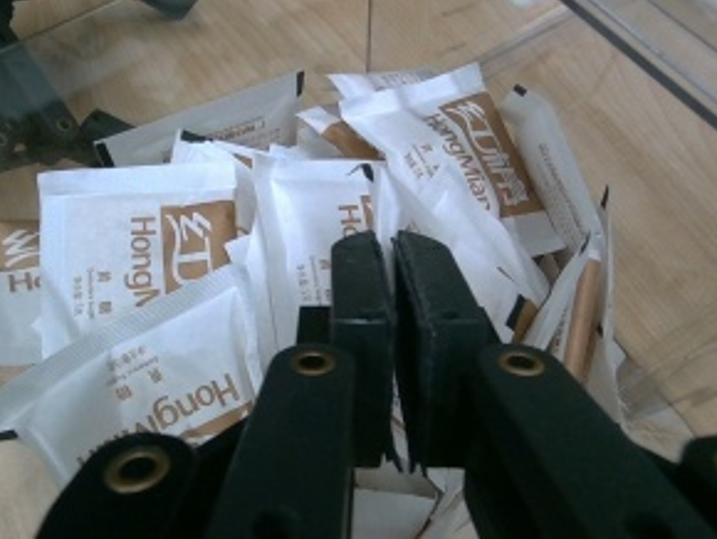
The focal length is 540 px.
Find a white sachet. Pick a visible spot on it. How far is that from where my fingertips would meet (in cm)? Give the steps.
Where the fingertips would meet: at (382, 273), depth ~ 11.2 cm
White sachet: at (139, 223), depth ~ 13.7 cm
Ahead = object depth - fingertip depth = 13.7 - 11.2 = 2.5 cm
Right of the fingertips ~ -6.0 cm
Down from the fingertips ~ -1.1 cm
Distance = sqrt(ahead**2 + right**2 + down**2) = sqrt(2.5**2 + (-6.0)**2 + (-1.1)**2) = 6.6 cm
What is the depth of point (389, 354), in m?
0.077
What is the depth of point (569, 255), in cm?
14.1
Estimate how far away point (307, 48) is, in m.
0.203
